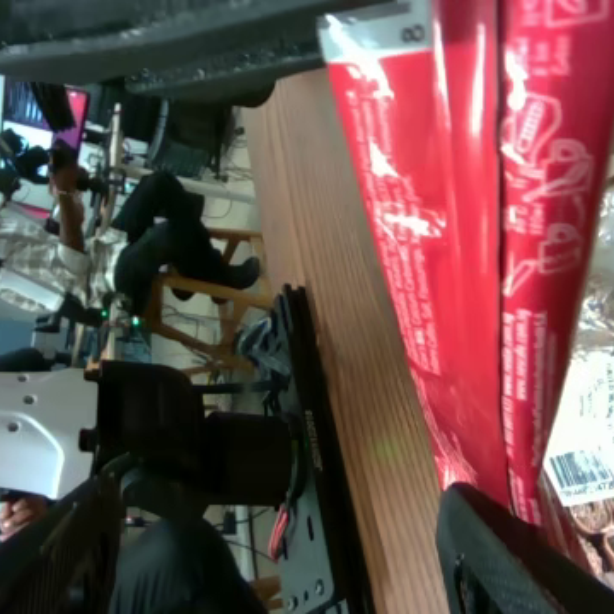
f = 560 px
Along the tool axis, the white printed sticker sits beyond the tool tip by 75 millimetres.
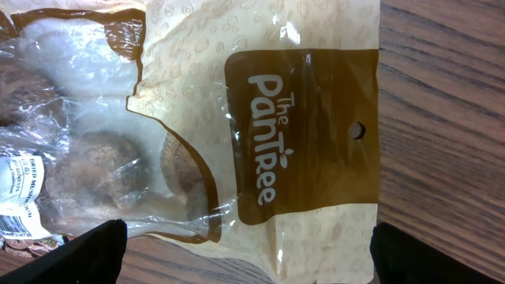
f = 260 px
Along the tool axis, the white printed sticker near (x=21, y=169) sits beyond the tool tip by 37 millimetres.
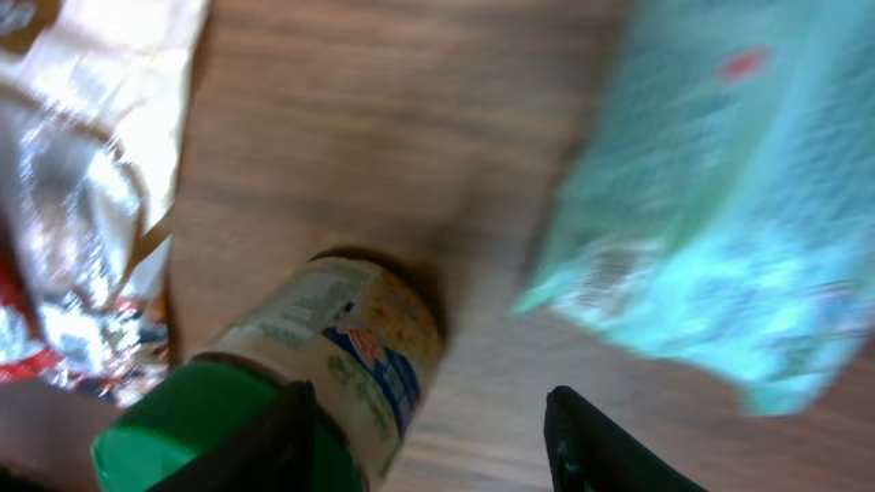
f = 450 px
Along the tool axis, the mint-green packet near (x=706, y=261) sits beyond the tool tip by 41 millimetres.
